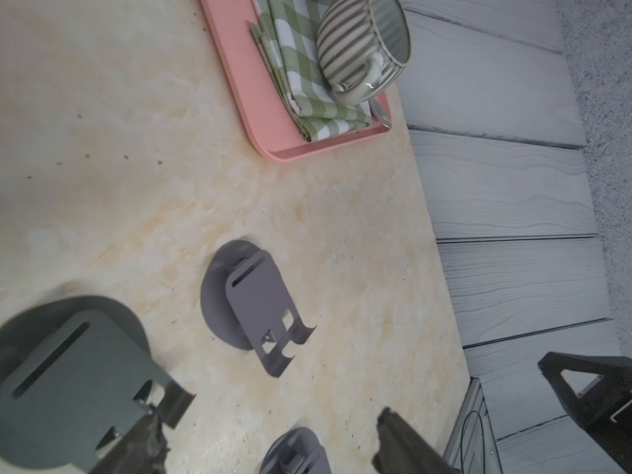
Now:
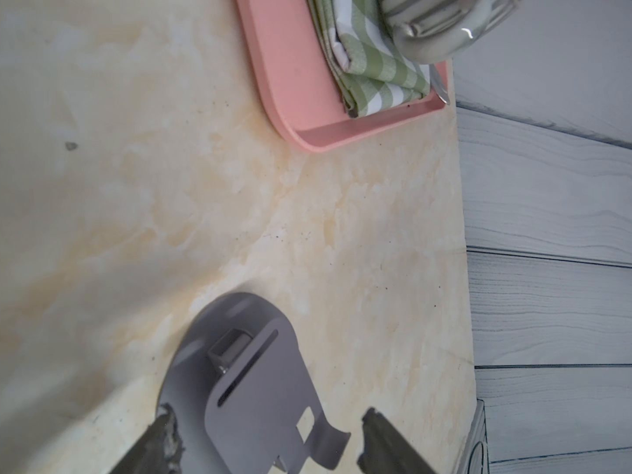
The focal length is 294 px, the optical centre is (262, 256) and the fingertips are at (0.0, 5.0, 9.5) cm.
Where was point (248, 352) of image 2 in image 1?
[247, 264]
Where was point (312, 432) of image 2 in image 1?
[292, 326]
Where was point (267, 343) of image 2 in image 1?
[258, 262]
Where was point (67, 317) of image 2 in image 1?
[160, 237]
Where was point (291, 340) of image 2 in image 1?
[276, 270]
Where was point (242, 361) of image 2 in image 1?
[243, 268]
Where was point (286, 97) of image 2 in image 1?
[262, 133]
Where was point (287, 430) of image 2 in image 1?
[275, 320]
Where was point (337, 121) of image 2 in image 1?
[299, 145]
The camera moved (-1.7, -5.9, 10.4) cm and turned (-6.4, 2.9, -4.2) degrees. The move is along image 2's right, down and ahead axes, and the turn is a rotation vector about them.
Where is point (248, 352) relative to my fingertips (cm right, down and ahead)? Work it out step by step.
Same point in image 1: (247, 264)
Lens distortion: small
Without the rotation = (247, 264) rotated by (6.4, -2.9, 4.2) degrees = (233, 229)
Shift in y = 229 - 352 = -123 px
Pixels from centre = 229 - 256 = -27 px
Depth = (focal length * move down - pixels from centre * move ahead) / shift = (294 * (-5.9) - (-27) * 10.4) / (-123) = (-1734.6 - (-280.8)) / (-123) = -1453.8 / (-123) = 11.8 cm
Right of the camera: about -0.6 cm
Down from the camera: about 3.6 cm
Offset = (right, down, depth) - fingertips = (-0.6, 3.6, 11.8) - (0.0, 5.0, 9.5) = (-0.6, -1.4, 2.3) cm
Between the fingers? no
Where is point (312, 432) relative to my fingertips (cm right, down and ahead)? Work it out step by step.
Same point in image 1: (292, 326)
Lens distortion: small
Without the rotation = (292, 326) rotated by (6.4, -2.9, 4.2) degrees = (273, 293)
Shift in y = 293 - 432 = -139 px
Pixels from centre = 293 - 256 = 37 px
Depth = (focal length * move down - pixels from centre * move ahead) / shift = (294 * (-5.9) - 37 * 10.4) / (-139) = (-1734.6 - 384.8) / (-139) = -2119.4 / (-139) = 15.2 cm
Right of the camera: about 2.6 cm
Down from the camera: about 8.4 cm
Offset = (right, down, depth) - fingertips = (2.6, 8.4, 15.2) - (0.0, 5.0, 9.5) = (2.6, 3.4, 5.7) cm
Between the fingers? no
